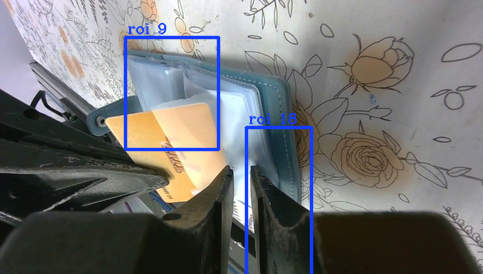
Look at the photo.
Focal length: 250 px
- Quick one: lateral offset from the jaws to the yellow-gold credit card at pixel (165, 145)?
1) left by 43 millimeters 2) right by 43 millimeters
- 1
